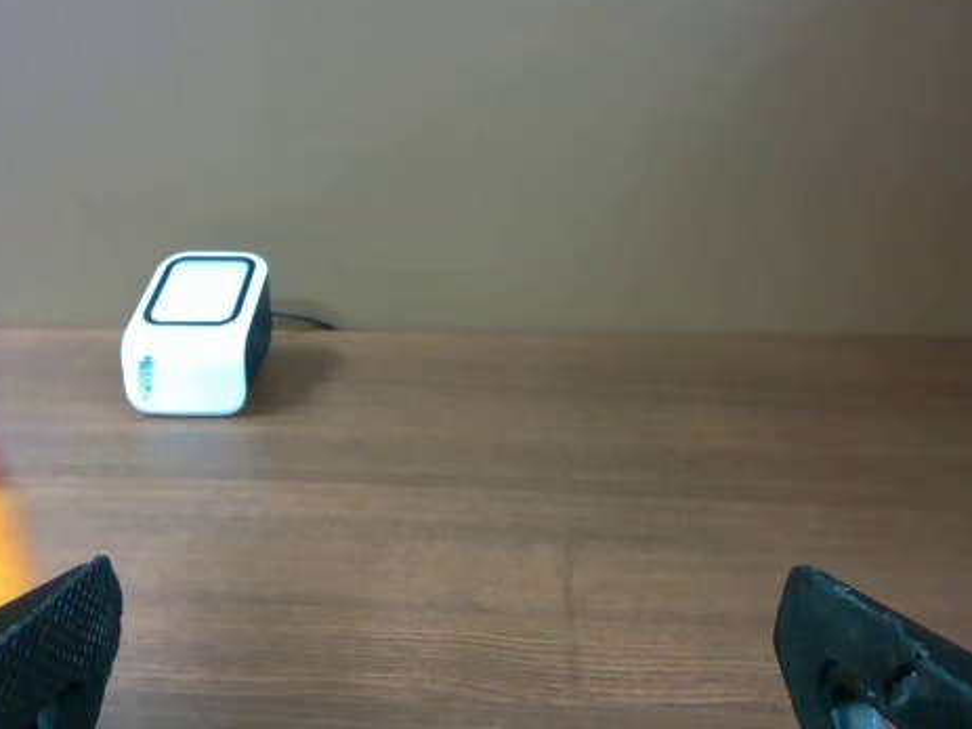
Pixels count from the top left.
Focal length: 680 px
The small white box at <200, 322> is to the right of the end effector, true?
No.

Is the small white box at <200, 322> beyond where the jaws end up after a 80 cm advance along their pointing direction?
No.

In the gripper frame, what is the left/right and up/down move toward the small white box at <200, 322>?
18.3 cm left, 11.6 cm down.

